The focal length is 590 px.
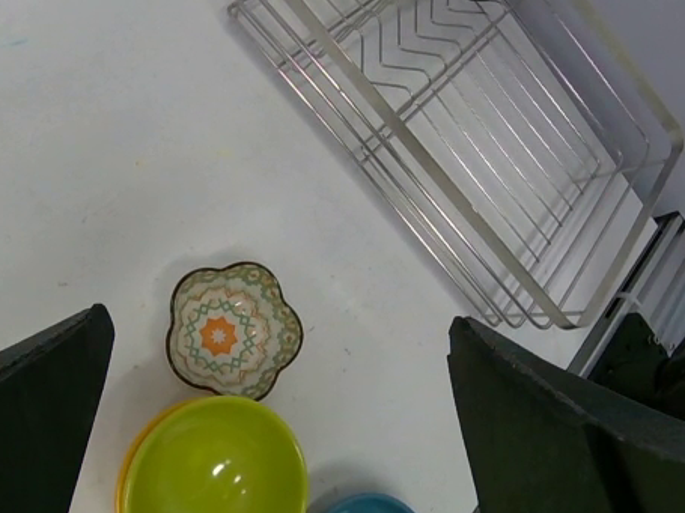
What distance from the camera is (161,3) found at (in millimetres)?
478

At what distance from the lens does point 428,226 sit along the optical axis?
0.56 metres

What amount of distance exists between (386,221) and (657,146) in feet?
1.27

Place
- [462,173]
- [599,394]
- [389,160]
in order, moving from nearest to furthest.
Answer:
[599,394]
[389,160]
[462,173]

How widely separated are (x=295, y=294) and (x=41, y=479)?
0.37m

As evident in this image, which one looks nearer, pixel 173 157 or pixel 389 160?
pixel 173 157

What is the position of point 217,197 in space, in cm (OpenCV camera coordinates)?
(-9.9, -4.6, 46.1)

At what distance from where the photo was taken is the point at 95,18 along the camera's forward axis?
445mm

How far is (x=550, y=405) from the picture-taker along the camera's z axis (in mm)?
91

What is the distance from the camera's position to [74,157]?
1.349 ft

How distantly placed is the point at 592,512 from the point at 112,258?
38.6 centimetres

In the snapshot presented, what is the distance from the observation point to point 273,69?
0.52m

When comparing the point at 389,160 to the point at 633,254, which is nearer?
the point at 389,160

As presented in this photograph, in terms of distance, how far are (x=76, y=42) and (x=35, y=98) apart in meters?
0.06

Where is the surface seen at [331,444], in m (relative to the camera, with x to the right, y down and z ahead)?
(-0.009, 0.147, 0.460)

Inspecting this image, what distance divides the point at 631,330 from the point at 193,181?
505mm

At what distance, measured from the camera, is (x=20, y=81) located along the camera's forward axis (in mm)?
404

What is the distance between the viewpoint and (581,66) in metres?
0.70

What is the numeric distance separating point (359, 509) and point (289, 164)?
0.917 feet

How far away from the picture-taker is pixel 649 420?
0.281 ft

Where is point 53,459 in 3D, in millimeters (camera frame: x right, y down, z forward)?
(-57, 40, 112)

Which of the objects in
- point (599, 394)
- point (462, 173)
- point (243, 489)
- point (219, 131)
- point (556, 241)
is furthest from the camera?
point (556, 241)
